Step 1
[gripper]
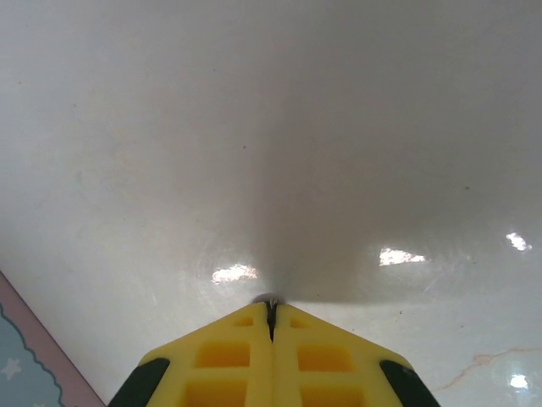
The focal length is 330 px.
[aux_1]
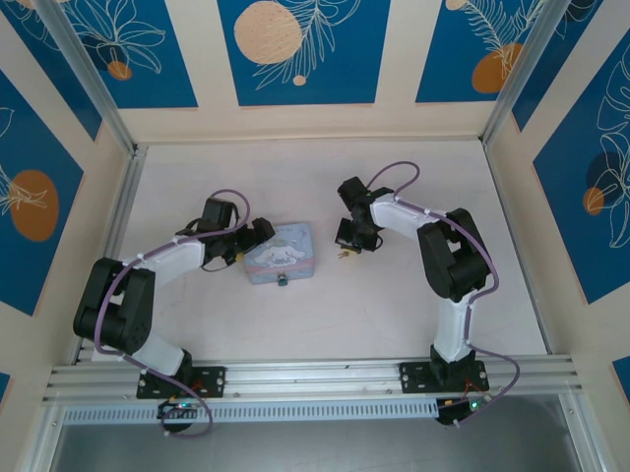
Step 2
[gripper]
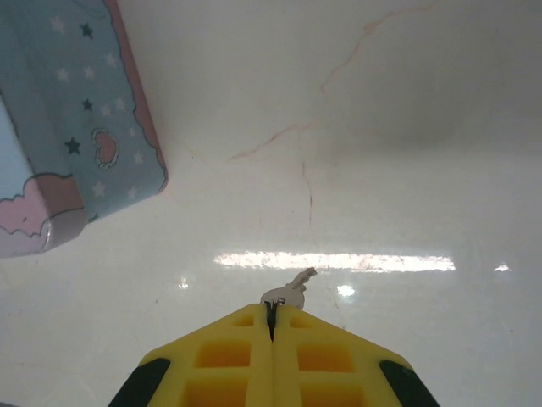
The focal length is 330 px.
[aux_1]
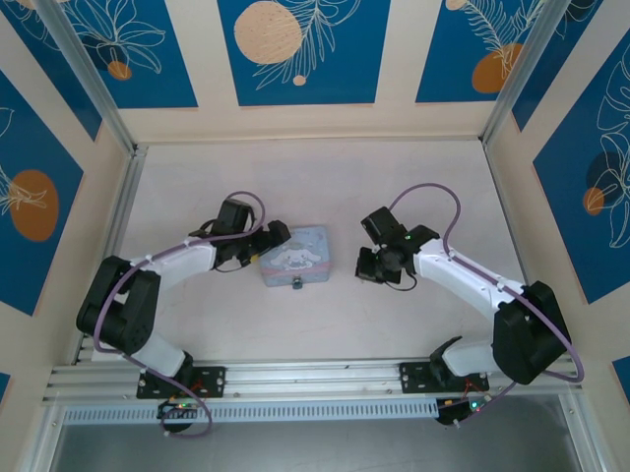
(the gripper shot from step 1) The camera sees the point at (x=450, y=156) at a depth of 7.4 cm.
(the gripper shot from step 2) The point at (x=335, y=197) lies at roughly 15.3 cm from the camera.
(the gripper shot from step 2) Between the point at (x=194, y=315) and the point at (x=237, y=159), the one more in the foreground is the point at (x=237, y=159).
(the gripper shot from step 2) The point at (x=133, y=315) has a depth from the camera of 22.1 cm.
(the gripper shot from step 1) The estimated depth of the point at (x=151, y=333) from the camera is 12.1 cm.
